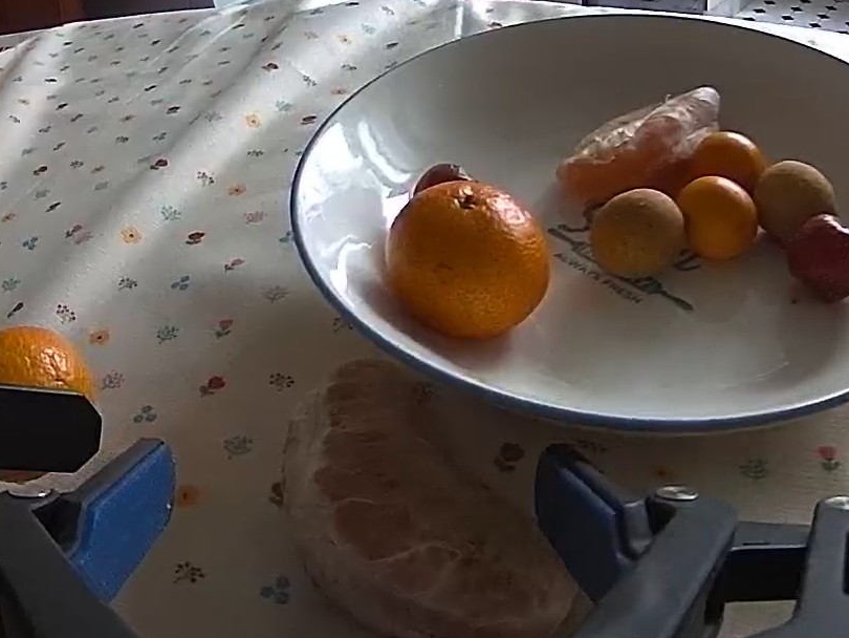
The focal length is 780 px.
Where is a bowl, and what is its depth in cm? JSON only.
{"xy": [694, 348], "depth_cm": 19.2}
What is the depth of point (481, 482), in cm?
17.5
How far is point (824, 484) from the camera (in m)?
0.155
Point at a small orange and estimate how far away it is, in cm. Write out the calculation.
Location: (466, 253)
Opposite edges: (387, 259), (549, 259)
Apparent span = 549 - 387 = 162 px
Actual span ≈ 4.2 cm
Depth = focal length · actual span / apparent span = 780 · 4.2 / 162 = 20.2 cm
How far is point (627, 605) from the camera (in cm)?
6.7
